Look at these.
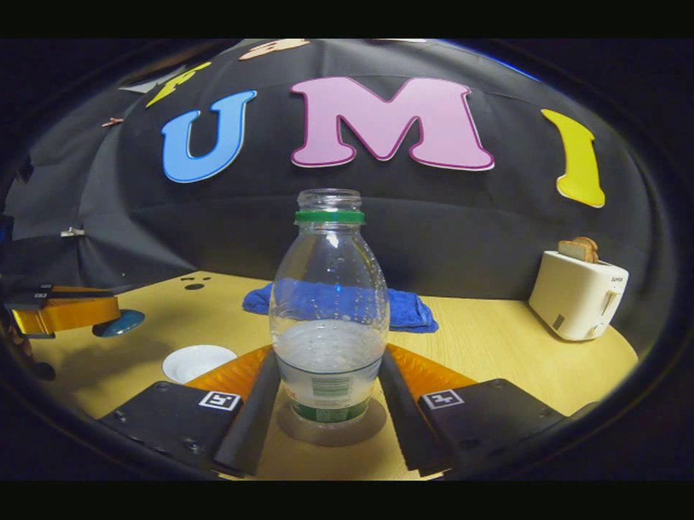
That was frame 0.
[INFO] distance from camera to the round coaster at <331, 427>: 0.127 metres.
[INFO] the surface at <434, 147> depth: 0.388 metres.
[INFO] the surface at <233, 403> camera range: 0.063 metres.
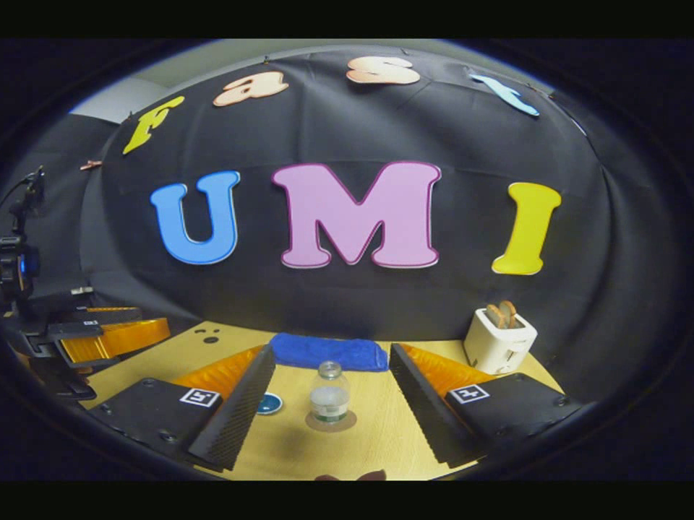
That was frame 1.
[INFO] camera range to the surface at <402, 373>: 0.118 metres.
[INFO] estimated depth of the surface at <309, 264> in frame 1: 0.609 metres.
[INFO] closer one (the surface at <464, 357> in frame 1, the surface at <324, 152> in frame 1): The surface at <324, 152> in frame 1.
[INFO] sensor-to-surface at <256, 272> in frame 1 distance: 0.636 metres.
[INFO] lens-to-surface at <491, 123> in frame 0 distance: 0.333 metres.
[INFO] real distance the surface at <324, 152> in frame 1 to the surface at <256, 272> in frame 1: 0.425 metres.
